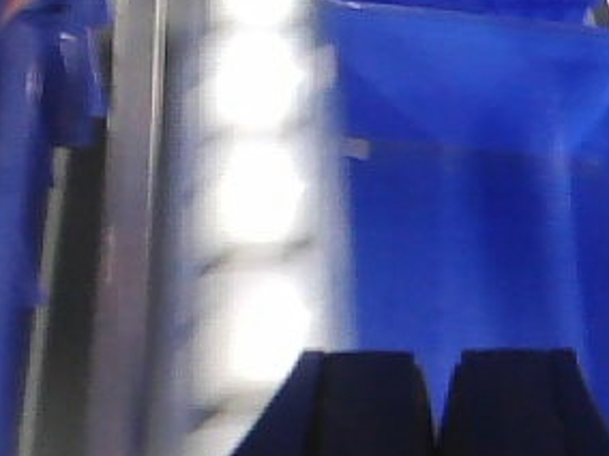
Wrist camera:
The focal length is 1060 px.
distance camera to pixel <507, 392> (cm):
11.3
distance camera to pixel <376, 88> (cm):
86.0
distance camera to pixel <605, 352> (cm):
85.7
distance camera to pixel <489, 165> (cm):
95.3
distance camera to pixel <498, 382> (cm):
11.6
